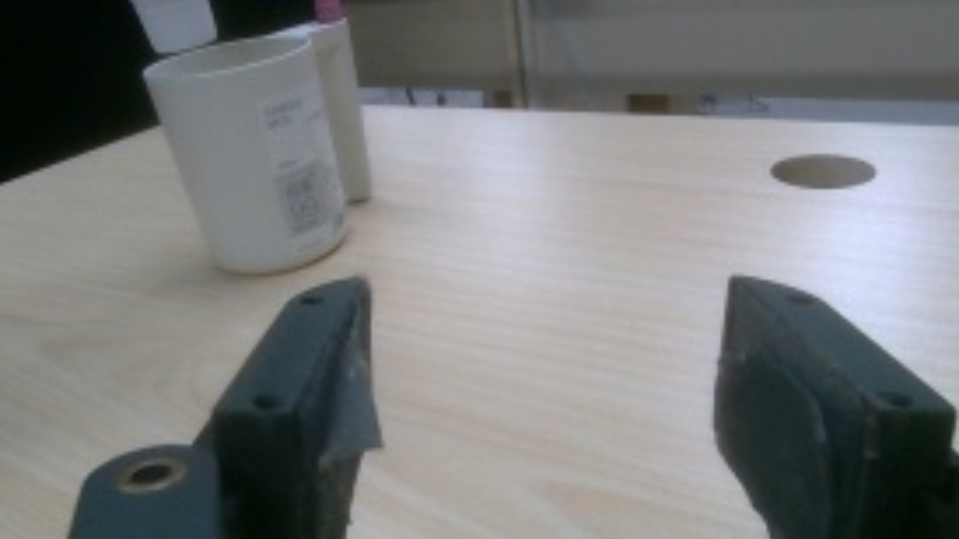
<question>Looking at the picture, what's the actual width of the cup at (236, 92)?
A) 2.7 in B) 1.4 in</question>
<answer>A) 2.7 in</answer>
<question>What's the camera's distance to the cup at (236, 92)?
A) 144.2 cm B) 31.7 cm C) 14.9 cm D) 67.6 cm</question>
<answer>B) 31.7 cm</answer>
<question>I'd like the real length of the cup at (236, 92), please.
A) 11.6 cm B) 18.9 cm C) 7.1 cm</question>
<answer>A) 11.6 cm</answer>
